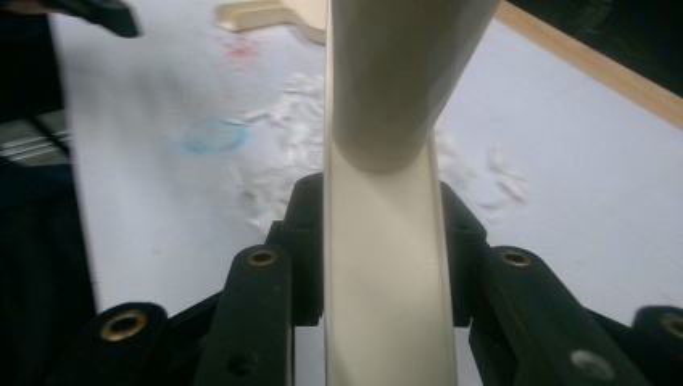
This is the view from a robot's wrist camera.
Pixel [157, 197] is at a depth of 10.0 in.
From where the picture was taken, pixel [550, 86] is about 14.4 in away.
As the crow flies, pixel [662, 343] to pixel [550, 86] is 14.9 in.
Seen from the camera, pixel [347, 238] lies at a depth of 3.2 in.
